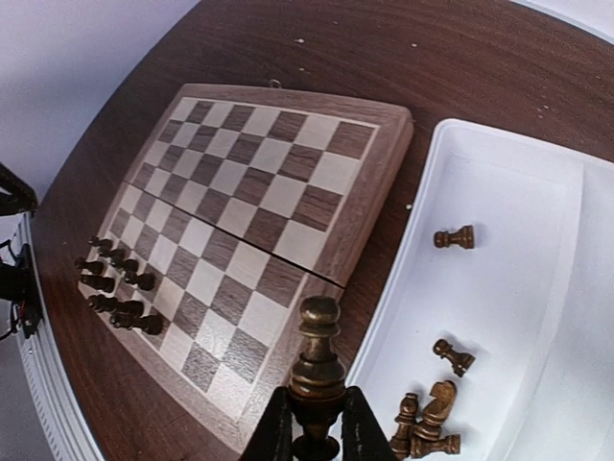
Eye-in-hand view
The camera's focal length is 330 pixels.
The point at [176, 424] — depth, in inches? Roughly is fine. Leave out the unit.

9

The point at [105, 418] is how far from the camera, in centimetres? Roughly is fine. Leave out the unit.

27

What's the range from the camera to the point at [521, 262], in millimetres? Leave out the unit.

185

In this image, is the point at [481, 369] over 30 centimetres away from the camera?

no

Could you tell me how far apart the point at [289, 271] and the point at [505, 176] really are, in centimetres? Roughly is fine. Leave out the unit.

17

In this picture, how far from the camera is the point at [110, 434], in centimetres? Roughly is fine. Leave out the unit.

26

